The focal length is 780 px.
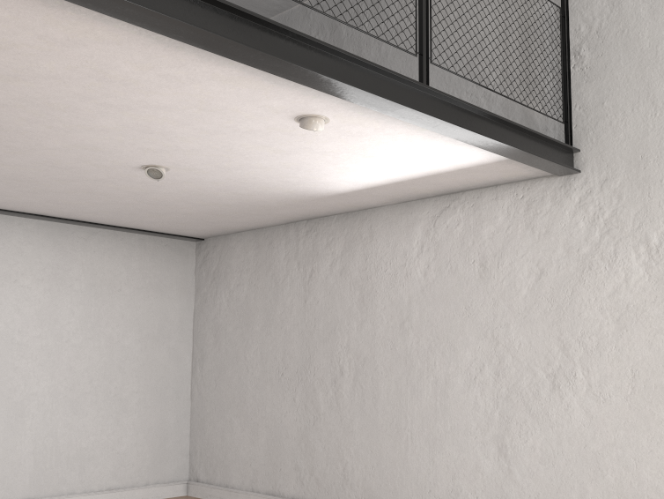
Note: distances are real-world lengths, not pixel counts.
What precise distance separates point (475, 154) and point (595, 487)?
2.11 m

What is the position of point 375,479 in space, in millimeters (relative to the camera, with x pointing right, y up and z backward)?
(328, -1722, -5815)

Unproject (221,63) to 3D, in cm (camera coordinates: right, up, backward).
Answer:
(-45, 76, -325)

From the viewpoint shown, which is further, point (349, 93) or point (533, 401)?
point (533, 401)

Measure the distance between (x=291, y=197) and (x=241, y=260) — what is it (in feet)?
5.45

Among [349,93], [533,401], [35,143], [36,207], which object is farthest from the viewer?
[36,207]

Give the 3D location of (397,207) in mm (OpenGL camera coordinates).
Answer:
(502, 319, -5962)

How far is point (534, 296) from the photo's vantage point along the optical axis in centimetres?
503

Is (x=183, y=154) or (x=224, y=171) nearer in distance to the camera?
(x=183, y=154)

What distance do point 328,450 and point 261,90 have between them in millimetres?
3534

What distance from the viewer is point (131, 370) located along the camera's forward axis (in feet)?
23.6

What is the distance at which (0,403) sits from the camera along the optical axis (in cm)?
633

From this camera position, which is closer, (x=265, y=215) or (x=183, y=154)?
(x=183, y=154)

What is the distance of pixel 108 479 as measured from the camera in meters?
6.91

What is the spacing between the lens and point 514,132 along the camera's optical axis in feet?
14.6

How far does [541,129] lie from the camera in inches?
202

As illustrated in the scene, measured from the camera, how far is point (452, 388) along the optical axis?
5.41 metres

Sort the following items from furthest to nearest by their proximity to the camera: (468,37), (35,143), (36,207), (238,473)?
(238,473)
(36,207)
(468,37)
(35,143)

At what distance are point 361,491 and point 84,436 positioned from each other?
8.33 ft

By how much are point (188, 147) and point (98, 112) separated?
693 millimetres

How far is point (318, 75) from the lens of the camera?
3319 mm

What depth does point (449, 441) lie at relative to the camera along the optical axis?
538 centimetres

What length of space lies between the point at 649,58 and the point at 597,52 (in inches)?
13.9
